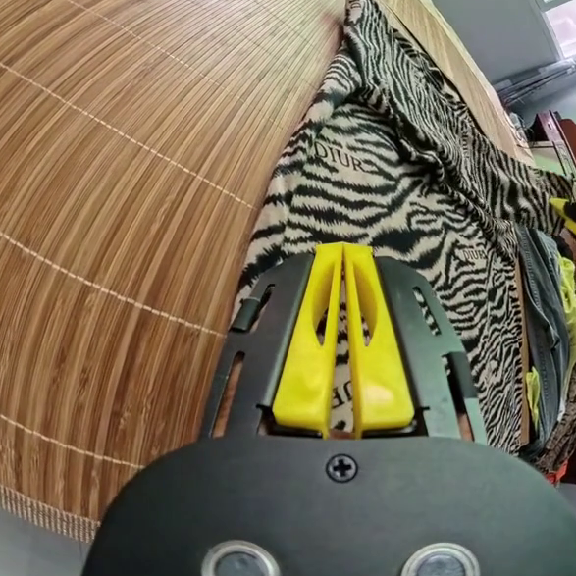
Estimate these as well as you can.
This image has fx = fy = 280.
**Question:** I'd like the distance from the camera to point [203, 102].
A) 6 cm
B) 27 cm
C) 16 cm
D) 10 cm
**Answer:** C

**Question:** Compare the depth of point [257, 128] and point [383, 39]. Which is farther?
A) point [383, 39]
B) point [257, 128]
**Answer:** A

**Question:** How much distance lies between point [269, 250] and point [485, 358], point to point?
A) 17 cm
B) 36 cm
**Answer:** B

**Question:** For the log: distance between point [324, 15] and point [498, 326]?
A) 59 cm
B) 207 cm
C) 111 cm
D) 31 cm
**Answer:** A

